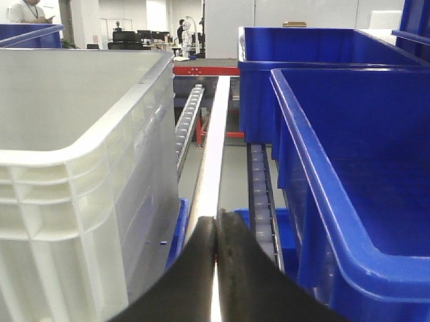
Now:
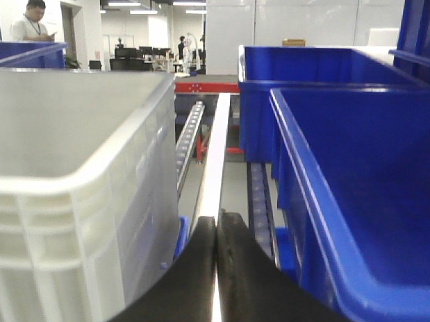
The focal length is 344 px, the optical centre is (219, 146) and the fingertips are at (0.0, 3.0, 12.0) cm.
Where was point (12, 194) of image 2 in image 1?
[5, 166]
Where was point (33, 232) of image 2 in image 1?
[29, 204]
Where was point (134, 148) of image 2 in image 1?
[132, 124]
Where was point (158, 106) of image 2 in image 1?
[156, 83]
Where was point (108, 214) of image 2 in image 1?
[106, 188]
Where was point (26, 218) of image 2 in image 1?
[21, 190]
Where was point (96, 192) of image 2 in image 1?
[92, 165]
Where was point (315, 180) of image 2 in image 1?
[317, 157]
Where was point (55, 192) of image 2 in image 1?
[50, 164]
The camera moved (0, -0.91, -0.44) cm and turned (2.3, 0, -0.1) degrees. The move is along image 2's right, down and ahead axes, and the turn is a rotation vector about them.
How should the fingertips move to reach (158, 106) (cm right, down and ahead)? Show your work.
In image 1: (156, 83)
Lens distortion: small
Corrected for the turn = (156, 83) rotated by (-2.3, 0, 0.1) degrees = (157, 97)
Shift in y = 97 − 106 = -9 px, too small to triangulate
Depth by eye ≈ 32.1 cm
Right of the camera = (x − centre x) × depth ÷ focal length = (158 − 219) × 32.1 ÷ 344 = -5.7 cm
Down from the camera = (y − centre y) × depth ÷ focal length = (106 − 146) × 32.1 ÷ 344 = -3.7 cm
From the fingertips = (right, down, depth) − fingertips = (-5.7, -3.7, 32.1) − (0.0, 3.0, 12.0) = (-5.7, -6.7, 20.1) cm
Between the fingers? no
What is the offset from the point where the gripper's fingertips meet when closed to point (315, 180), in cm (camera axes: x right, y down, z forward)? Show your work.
In image 1: (317, 157)
Lens distortion: small
Corrected for the turn = (317, 157) rotated by (-2.3, 0, 0.1) degrees = (317, 171)
Shift in y = 171 − 180 = -9 px, too small to triangulate
Depth by eye ≈ 29.3 cm
Right of the camera = (x − centre x) × depth ÷ focal length = (315 − 219) × 29.3 ÷ 344 = 8.2 cm
Down from the camera = (y − centre y) × depth ÷ focal length = (180 − 146) × 29.3 ÷ 344 = 2.9 cm
From the fingertips = (right, down, depth) − fingertips = (8.2, 2.9, 29.3) − (0.0, 3.0, 12.0) = (8.2, -0.1, 17.3) cm
Between the fingers? no
